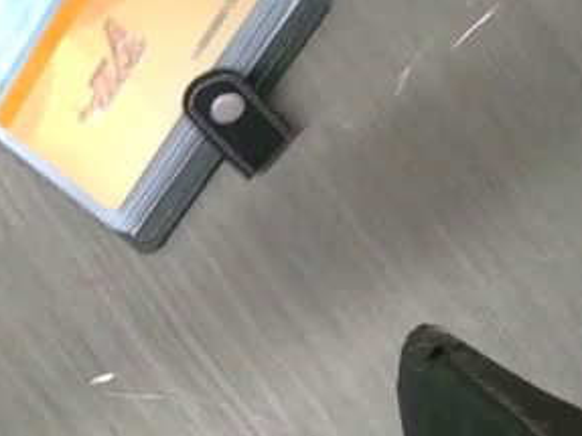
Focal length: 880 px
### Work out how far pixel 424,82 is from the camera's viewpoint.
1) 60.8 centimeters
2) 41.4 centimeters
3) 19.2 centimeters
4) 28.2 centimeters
4

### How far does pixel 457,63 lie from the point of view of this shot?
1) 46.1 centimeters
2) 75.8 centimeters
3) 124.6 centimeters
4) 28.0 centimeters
4

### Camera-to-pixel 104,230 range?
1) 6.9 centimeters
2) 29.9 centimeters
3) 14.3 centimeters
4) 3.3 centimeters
2

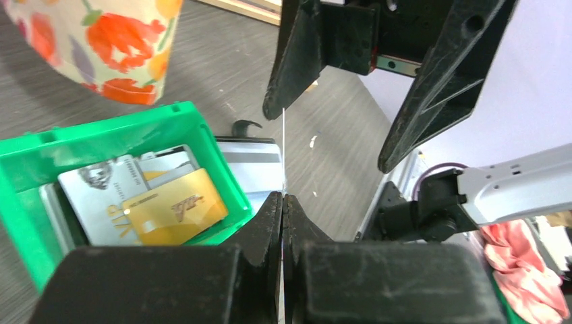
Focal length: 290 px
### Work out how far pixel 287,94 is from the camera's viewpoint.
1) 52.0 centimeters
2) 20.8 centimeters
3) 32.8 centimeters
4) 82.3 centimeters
2

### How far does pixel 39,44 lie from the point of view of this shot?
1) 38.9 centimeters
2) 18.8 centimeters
2

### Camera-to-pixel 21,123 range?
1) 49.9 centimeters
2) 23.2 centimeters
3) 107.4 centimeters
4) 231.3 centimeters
2

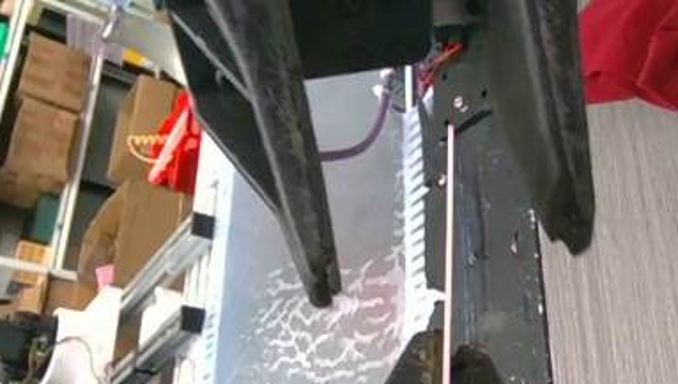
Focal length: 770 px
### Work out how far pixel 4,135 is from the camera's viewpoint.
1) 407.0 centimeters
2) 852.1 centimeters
1

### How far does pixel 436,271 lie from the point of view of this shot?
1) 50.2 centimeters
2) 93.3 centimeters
1

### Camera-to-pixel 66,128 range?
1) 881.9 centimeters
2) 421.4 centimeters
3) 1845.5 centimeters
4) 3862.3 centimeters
2

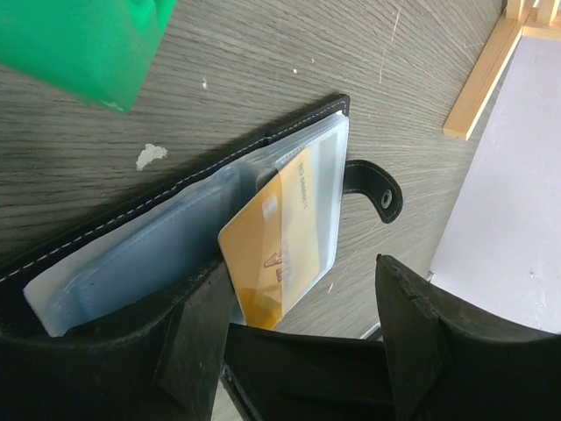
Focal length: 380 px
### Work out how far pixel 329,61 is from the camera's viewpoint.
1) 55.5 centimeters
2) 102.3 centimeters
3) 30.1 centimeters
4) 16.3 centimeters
4

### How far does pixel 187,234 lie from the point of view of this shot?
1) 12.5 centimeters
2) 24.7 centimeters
1

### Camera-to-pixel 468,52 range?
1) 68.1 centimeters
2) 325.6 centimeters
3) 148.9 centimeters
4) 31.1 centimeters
4

